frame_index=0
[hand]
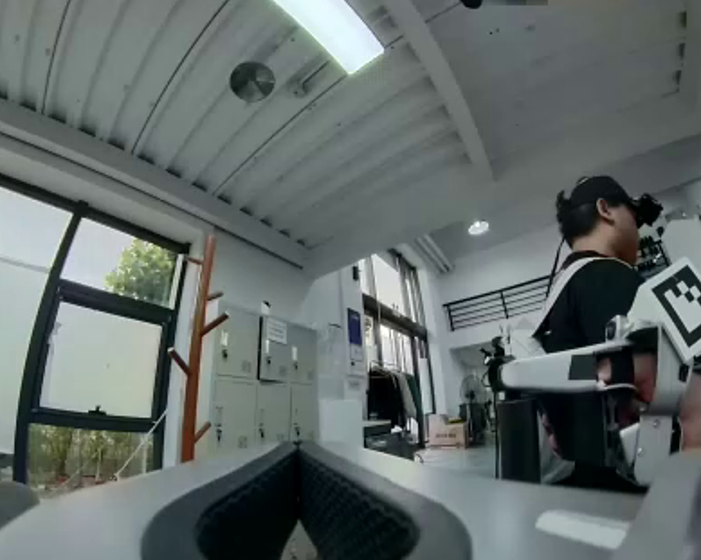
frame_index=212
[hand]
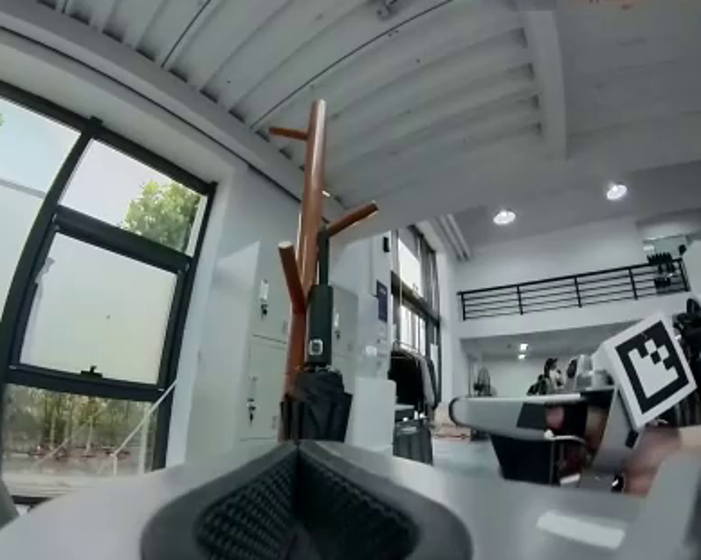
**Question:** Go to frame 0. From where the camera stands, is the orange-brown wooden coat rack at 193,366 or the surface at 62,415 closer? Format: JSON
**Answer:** {"value": "orange-brown wooden coat rack at 193,366"}

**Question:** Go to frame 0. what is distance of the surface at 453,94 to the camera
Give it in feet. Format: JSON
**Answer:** {"value_ft": 5}

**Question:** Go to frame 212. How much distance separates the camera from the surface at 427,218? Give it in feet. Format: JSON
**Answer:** {"value_ft": 8}

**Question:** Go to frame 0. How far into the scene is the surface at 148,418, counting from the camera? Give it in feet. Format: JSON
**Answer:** {"value_ft": 5}

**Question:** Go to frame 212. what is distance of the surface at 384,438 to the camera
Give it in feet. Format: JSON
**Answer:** {"value_ft": 6}

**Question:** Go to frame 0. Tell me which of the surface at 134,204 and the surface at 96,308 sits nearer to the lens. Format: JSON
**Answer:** {"value": "surface at 96,308"}

